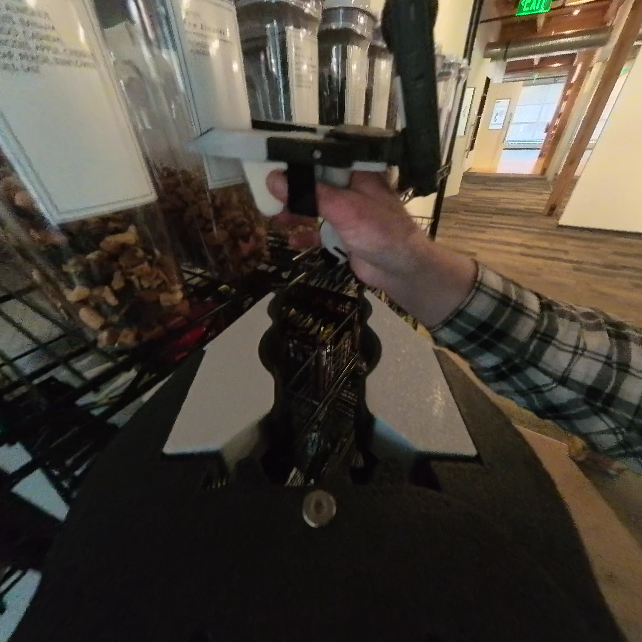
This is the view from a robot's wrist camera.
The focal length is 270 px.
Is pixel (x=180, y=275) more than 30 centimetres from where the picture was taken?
No.
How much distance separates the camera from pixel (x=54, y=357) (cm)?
Approximately 21.8 centimetres.
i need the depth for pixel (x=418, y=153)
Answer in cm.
Depth: 20.2 centimetres.
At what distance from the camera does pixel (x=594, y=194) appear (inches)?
Around 152.3 inches.
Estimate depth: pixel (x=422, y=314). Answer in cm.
Estimated at 25.2 centimetres.
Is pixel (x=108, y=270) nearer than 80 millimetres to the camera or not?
No.
